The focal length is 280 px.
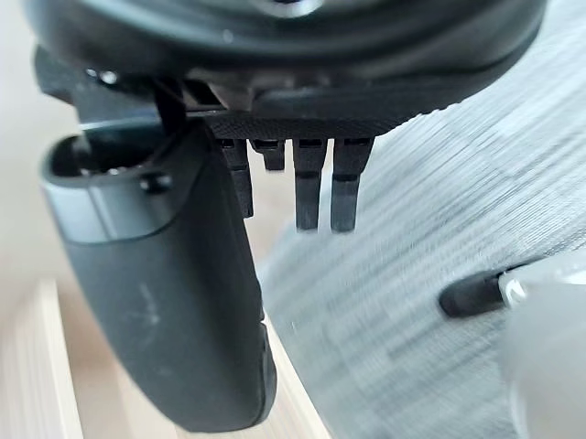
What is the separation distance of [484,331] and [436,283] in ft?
0.356

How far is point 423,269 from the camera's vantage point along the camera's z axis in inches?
21.53

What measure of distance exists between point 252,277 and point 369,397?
60.7cm

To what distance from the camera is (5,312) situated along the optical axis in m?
0.339

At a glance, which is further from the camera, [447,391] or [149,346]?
[447,391]

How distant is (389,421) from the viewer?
0.534 meters

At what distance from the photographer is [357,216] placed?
2.061 feet

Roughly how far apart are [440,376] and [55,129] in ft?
2.197

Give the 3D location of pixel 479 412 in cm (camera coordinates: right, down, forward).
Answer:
(31.2, 32.6, 47.0)

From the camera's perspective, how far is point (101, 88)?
5.2cm

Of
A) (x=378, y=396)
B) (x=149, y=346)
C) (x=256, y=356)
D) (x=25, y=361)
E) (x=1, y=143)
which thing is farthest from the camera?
(x=378, y=396)

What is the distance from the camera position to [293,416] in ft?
1.857

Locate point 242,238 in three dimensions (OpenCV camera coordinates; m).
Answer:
(-0.015, 0.004, 0.074)

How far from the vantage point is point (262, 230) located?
2.012 ft

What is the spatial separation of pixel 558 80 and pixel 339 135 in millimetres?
646

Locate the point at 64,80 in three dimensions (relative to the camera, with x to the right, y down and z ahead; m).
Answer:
(-0.044, -0.027, 0.052)

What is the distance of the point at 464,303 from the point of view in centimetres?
49.2

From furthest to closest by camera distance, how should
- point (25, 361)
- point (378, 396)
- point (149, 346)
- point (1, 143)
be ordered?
point (378, 396) > point (25, 361) > point (1, 143) > point (149, 346)

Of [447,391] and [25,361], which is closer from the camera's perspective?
[25,361]

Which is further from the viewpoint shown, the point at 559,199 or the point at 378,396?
the point at 378,396

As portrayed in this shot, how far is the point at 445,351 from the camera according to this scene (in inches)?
20.02

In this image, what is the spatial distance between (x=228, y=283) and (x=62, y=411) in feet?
1.222

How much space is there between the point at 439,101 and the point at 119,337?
3.55 inches
